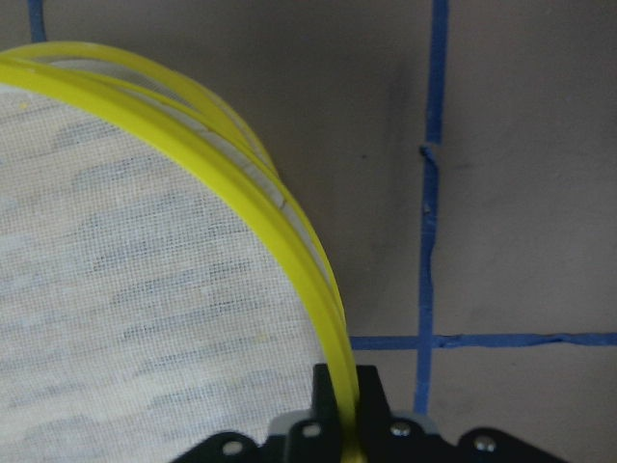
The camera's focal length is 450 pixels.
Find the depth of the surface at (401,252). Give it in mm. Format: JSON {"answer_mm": 296}
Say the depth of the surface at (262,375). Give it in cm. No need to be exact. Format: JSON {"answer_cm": 17}
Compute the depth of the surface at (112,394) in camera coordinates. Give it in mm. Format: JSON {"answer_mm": 172}
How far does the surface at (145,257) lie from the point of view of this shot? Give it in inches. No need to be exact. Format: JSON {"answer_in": 6}
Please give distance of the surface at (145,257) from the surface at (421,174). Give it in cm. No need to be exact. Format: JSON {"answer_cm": 19}
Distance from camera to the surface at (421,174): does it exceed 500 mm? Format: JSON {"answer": false}
